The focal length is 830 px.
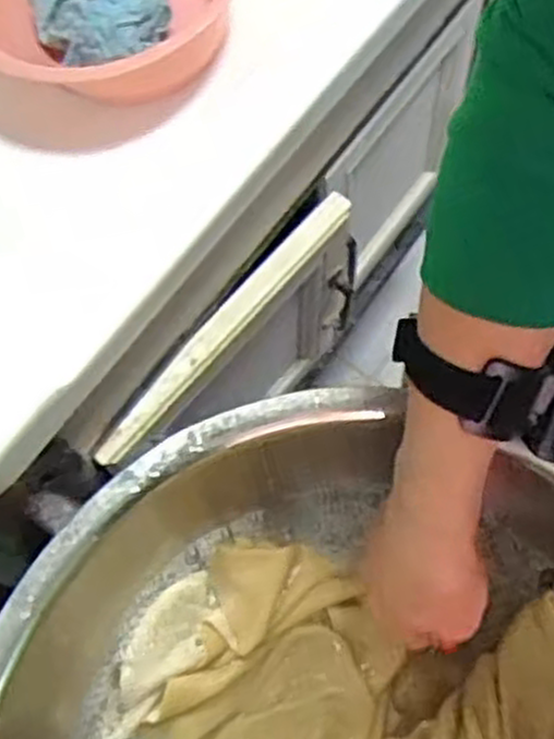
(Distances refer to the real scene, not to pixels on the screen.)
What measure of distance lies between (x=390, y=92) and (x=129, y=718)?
44.8 centimetres

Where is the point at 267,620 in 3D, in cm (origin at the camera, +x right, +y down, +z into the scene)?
(-0.4, 13.9, 49.9)

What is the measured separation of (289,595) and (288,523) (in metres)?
0.040

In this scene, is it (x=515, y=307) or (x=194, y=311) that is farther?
(x=194, y=311)

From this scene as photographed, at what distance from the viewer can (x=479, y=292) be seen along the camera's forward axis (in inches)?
12.87

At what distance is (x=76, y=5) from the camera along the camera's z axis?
62.7 centimetres

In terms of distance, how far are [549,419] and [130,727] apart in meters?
0.287

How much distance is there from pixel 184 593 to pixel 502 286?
0.928ft

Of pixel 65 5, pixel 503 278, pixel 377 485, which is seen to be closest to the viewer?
pixel 503 278

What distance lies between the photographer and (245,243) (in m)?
0.546

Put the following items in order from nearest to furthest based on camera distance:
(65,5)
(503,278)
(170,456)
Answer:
1. (503,278)
2. (170,456)
3. (65,5)

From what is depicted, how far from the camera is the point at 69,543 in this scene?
0.441m

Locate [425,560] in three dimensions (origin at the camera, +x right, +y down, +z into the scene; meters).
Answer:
(0.069, 0.085, 0.393)

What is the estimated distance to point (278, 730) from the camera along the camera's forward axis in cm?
48.5

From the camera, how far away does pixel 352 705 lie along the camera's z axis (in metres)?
0.488

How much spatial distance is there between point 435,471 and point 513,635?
157 millimetres

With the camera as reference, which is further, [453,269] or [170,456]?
[170,456]

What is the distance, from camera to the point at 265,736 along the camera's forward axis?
0.485m

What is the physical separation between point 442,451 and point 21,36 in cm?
47.0

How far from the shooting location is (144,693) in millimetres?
494

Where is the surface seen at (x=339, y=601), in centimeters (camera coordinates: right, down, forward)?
(3.8, 13.1, 50.5)

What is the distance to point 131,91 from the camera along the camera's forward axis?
60.8 cm
